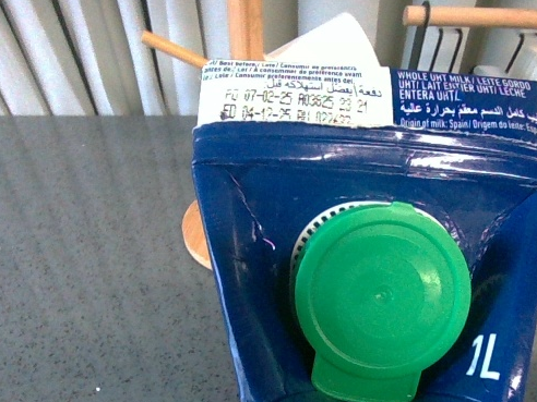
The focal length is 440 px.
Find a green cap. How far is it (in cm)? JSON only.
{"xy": [381, 292], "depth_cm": 7.0}
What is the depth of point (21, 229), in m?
0.384
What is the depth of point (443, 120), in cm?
7.8
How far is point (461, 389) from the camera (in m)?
0.073
